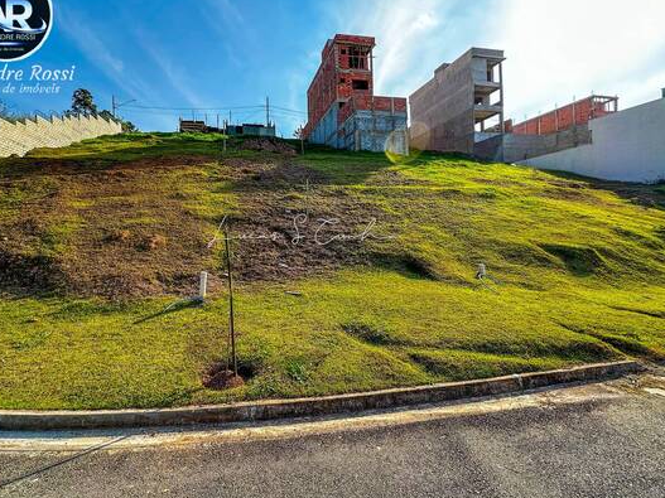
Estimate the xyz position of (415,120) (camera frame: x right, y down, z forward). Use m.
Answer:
(10.11, -15.92, 44.57)

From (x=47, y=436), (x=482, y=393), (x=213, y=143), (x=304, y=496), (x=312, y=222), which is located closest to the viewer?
(x=304, y=496)

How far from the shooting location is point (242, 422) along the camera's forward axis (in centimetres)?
405

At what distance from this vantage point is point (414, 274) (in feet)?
31.6

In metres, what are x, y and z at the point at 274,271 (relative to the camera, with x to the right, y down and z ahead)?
(-1.49, 0.56, 9.08)

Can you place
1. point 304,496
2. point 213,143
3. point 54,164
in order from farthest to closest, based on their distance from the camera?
point 213,143 → point 54,164 → point 304,496

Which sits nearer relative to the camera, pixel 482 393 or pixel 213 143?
pixel 482 393

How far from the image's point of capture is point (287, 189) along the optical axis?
594 inches

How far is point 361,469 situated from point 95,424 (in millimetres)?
2824

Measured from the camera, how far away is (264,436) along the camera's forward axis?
380cm

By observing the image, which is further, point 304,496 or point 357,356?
point 357,356

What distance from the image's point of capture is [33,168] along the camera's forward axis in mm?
16986

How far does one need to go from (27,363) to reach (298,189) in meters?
11.6

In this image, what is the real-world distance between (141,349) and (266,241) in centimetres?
580

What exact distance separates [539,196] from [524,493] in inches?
697

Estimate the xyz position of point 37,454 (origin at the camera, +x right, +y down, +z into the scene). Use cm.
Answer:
(-282, 196, 333)

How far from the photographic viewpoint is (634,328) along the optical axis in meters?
6.94

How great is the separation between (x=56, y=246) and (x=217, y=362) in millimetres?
6801

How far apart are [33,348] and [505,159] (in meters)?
37.1

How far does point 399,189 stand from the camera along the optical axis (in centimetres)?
1630

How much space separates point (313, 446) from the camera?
3.65 meters

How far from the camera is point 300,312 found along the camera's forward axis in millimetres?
6900
